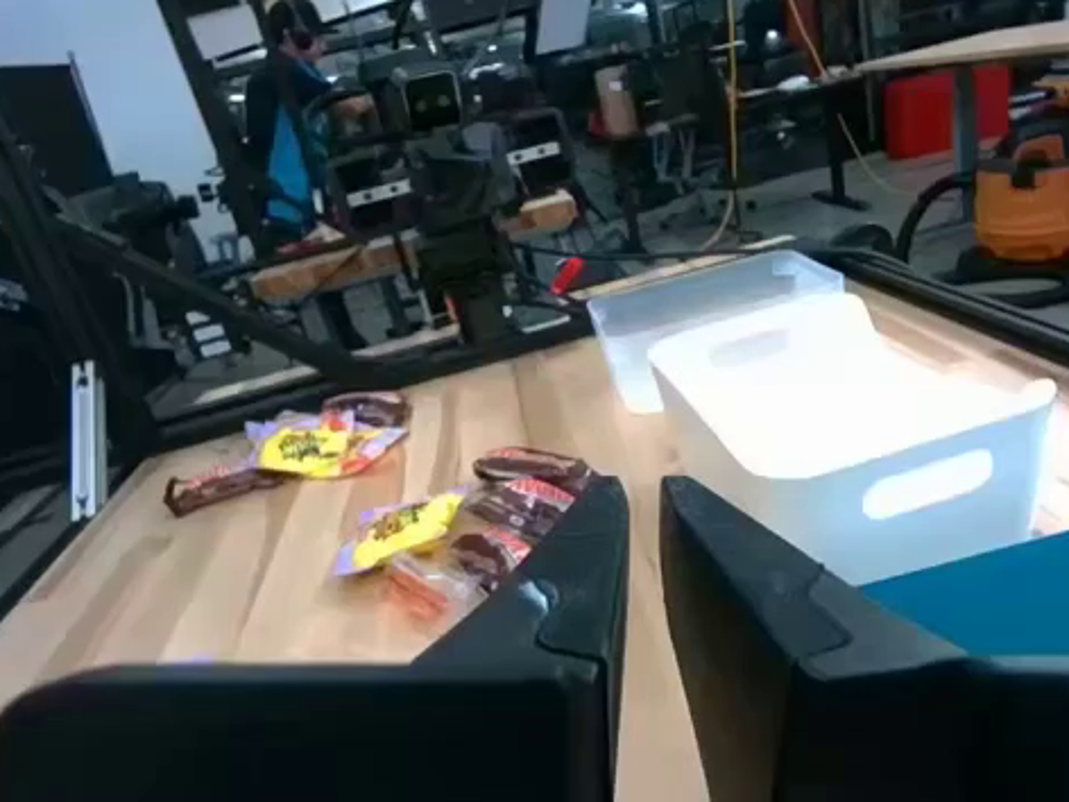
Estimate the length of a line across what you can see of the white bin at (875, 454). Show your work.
Physical size ~ 21.6 cm
Edges: (651, 351), (1031, 517)
Size in pixels = sqrt((1031 - 651)**2 + (517 - 351)**2) = 415 px
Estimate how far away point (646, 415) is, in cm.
55.2
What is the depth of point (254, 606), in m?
0.437
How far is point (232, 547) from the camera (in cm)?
50.9
